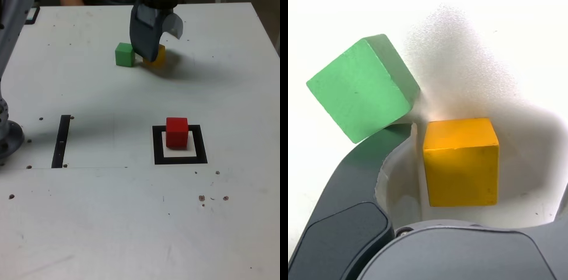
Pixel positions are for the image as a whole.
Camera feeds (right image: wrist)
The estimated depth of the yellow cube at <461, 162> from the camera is 0.12 m.
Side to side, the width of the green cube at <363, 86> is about 0.05 m.
